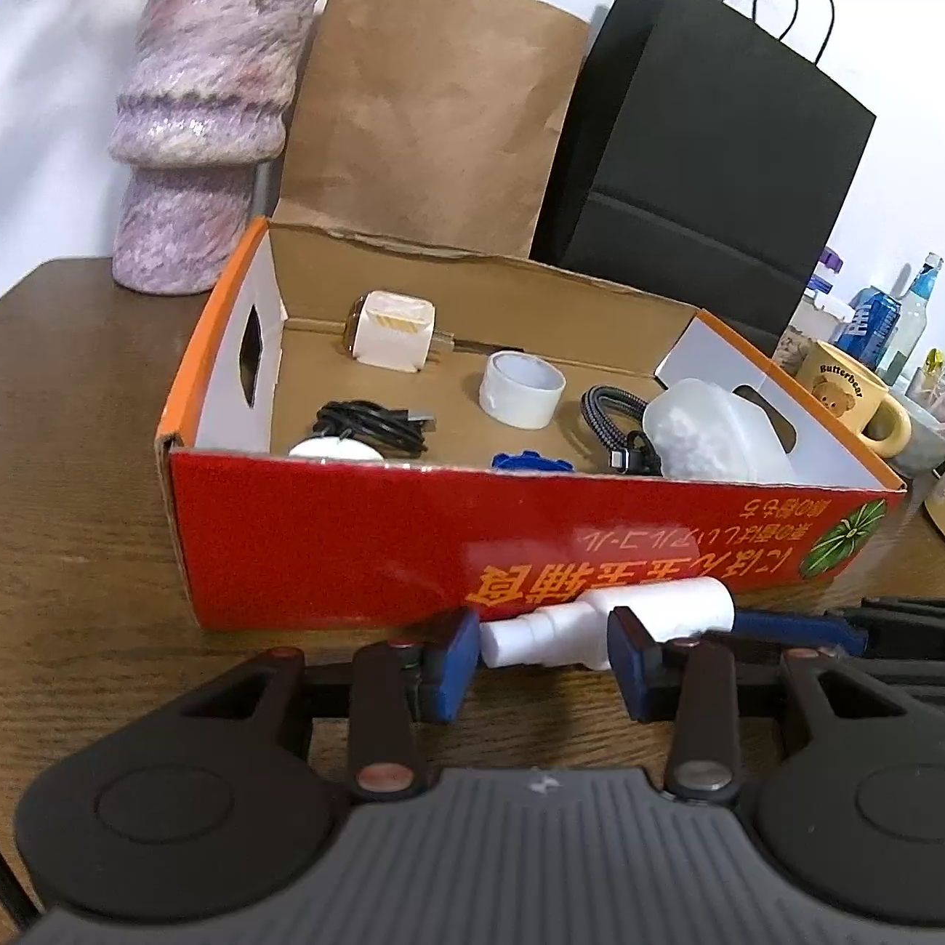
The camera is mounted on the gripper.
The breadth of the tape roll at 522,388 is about 43 mm.
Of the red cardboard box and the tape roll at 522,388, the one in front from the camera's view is the red cardboard box.
